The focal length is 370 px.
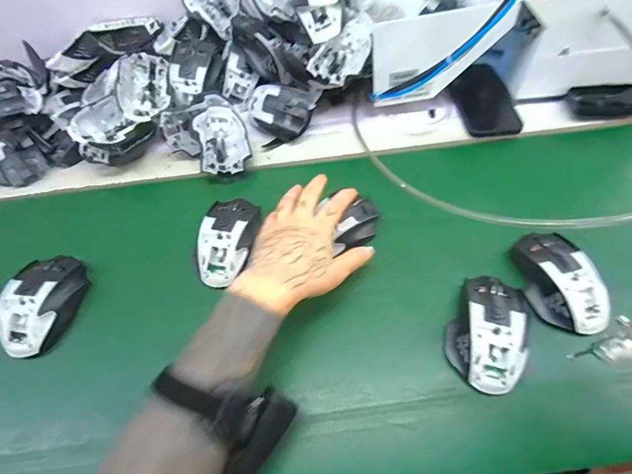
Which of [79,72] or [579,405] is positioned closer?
[579,405]

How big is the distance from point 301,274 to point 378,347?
0.147m

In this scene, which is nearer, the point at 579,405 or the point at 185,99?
the point at 579,405

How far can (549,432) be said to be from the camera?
14.25 inches

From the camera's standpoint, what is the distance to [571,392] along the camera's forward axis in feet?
1.203

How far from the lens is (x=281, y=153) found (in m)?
0.545

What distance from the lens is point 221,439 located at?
0.268 m

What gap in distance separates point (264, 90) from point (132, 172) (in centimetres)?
22.6

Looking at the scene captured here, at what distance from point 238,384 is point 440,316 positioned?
242 millimetres

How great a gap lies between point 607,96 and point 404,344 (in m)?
0.458

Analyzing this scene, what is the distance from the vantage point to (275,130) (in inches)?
21.01

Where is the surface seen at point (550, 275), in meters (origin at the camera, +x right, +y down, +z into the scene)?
(0.242, 0.040, 0.383)

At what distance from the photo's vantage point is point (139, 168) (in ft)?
1.797

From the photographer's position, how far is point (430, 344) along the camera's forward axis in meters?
0.408

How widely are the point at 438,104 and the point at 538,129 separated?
0.471 ft

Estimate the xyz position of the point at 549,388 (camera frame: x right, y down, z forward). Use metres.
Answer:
(0.236, 0.153, 0.375)

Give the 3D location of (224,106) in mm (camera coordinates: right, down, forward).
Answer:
(-134, -193, 548)

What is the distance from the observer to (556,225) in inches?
13.43

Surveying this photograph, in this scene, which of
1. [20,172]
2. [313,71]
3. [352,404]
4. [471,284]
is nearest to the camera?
[352,404]

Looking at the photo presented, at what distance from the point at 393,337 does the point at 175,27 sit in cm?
59.2

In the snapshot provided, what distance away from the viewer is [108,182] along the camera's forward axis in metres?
0.533

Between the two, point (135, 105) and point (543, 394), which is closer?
point (543, 394)

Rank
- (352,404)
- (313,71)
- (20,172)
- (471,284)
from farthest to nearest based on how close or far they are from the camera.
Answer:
(20,172) → (313,71) → (471,284) → (352,404)
